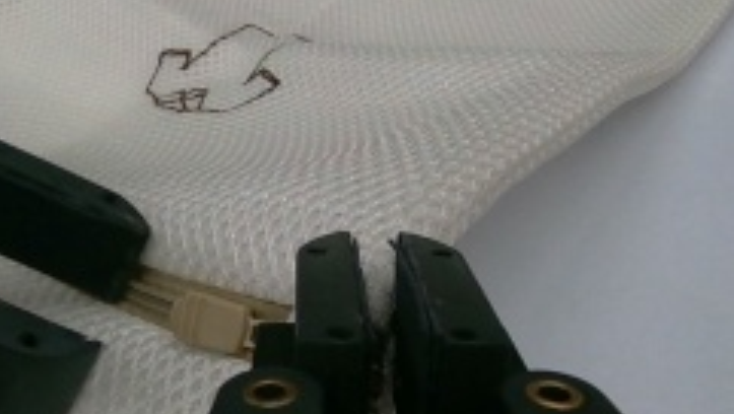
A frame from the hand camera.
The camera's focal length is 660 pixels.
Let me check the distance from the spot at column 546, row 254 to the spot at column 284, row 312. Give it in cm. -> 11.2 cm
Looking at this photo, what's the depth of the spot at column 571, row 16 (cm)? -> 29.5 cm
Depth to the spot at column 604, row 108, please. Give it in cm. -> 20.0 cm
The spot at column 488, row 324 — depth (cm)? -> 7.9 cm
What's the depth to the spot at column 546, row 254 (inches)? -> 8.0 in
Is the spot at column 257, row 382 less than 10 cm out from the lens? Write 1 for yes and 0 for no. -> 1
